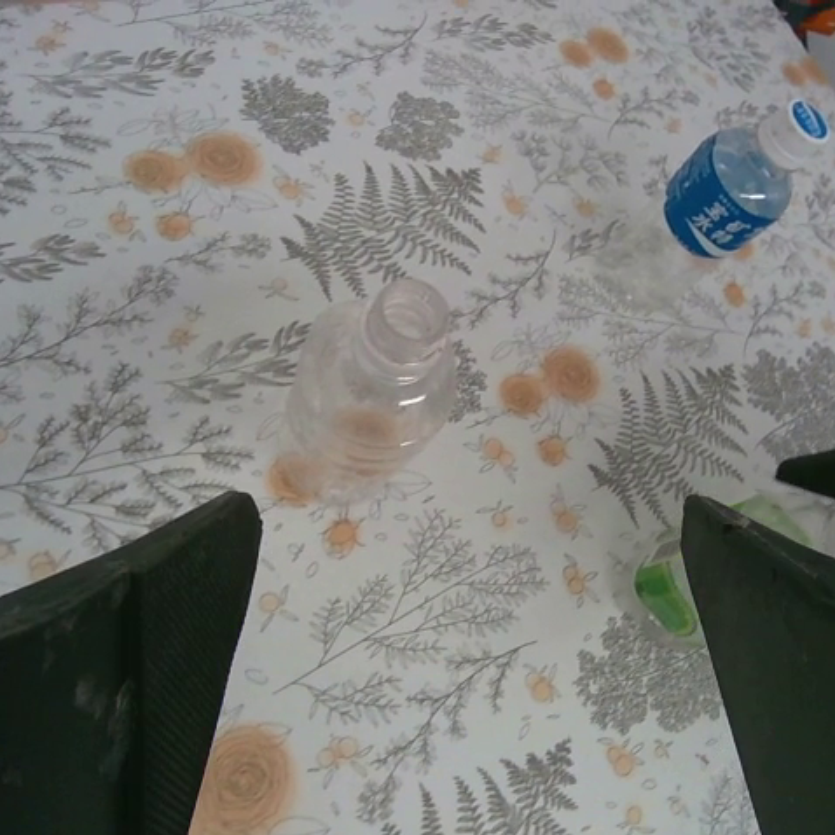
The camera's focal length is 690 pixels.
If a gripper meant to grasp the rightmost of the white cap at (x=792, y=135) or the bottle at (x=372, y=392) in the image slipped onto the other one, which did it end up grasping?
the bottle
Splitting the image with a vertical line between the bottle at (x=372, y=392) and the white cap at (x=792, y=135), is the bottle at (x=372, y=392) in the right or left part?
left
